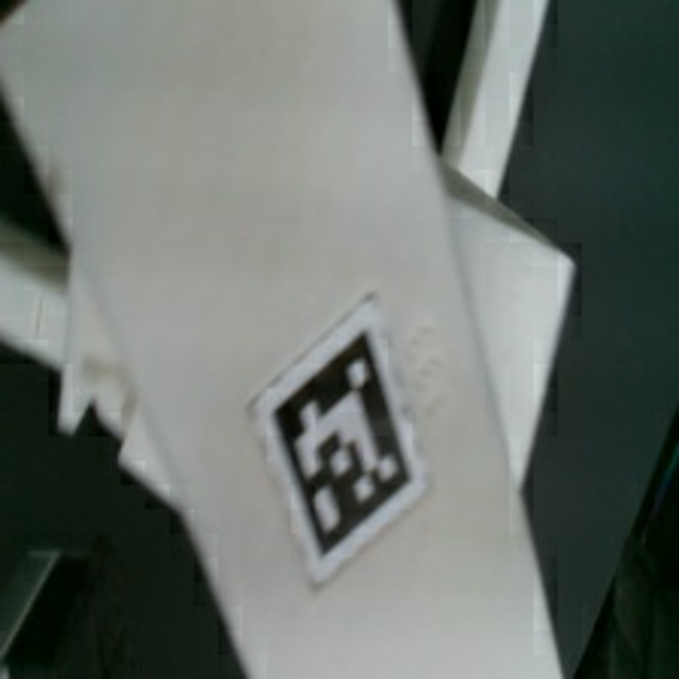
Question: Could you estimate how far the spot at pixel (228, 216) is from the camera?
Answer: 83 mm

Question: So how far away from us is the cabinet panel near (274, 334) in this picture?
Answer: 88 mm

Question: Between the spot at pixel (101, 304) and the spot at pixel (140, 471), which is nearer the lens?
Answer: the spot at pixel (101, 304)

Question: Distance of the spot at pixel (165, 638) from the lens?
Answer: 291 mm

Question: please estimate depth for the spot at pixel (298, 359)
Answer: 89 mm

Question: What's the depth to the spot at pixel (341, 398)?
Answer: 91 mm

